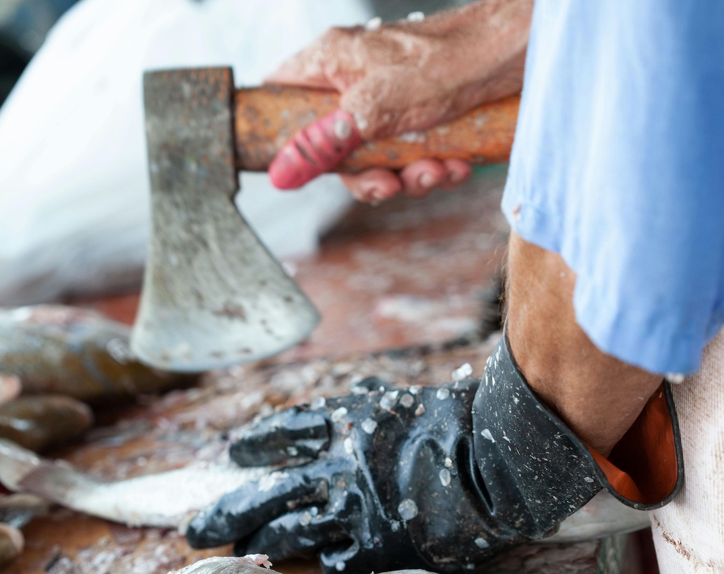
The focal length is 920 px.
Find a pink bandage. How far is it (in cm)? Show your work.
Pixel: (315, 150)
Edge pixels: (271, 183), (354, 121)
Size in pixels = sqrt((354 - 271)**2 + (183 - 121)**2) = 104 px
True size ~ 6.0 cm
Depth = focal length * true size / size in pixels = 920 * 6.0 / 104 = 53.1 cm
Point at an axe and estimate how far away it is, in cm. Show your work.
Pixel: (209, 230)
Edge pixels: (131, 337), (516, 96)
Size in pixels = sqrt((516 - 131)**2 + (337 - 96)**2) = 454 px
True size ~ 28.1 cm
Depth = focal length * true size / size in pixels = 920 * 28.1 / 454 = 56.9 cm
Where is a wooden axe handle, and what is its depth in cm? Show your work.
Pixel: (395, 154)
Edge pixels: (234, 123), (512, 141)
Size in pixels = sqrt((512 - 234)**2 + (141 - 123)**2) = 279 px
True size ~ 16.9 cm
Depth = focal length * true size / size in pixels = 920 * 16.9 / 279 = 55.7 cm
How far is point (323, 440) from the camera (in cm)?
46.3
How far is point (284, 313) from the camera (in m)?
0.580
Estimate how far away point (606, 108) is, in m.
0.317
